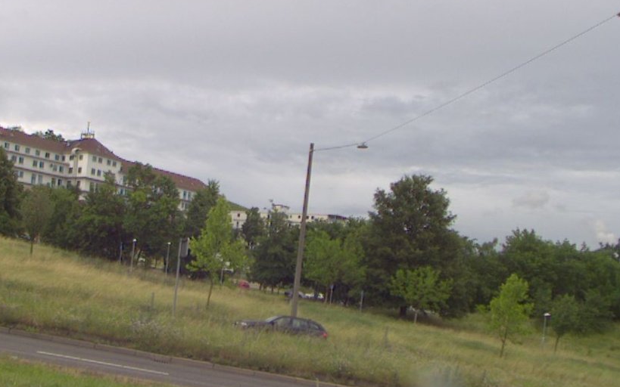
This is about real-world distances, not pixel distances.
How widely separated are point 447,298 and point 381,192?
14.2 metres

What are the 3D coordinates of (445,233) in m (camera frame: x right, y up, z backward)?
(13.74, -4.10, -80.33)

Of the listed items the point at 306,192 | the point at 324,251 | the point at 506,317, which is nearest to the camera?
the point at 306,192

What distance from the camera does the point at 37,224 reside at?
61410mm

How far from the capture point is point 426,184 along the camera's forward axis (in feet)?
263

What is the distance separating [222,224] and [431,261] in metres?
35.3

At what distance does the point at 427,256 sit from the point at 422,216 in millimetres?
4345

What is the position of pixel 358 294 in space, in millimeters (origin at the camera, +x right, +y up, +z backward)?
(4776, -9858, -76469)

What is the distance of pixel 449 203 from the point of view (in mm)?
81592

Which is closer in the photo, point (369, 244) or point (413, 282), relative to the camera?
point (413, 282)

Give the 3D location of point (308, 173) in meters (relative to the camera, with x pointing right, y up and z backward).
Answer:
(-0.15, 1.09, -43.86)

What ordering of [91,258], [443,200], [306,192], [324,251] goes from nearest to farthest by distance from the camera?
1. [306,192]
2. [324,251]
3. [91,258]
4. [443,200]

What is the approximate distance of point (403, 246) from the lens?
7738 cm

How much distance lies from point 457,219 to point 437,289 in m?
11.2

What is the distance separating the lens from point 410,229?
261 ft

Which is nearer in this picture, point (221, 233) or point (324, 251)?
point (221, 233)

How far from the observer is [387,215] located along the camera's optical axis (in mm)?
79370

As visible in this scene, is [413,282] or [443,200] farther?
[443,200]

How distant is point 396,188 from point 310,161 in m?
39.3

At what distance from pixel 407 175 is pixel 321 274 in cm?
1635

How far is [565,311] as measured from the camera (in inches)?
2914

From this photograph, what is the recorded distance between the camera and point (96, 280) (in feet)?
170

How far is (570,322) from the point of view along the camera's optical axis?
73.6 meters
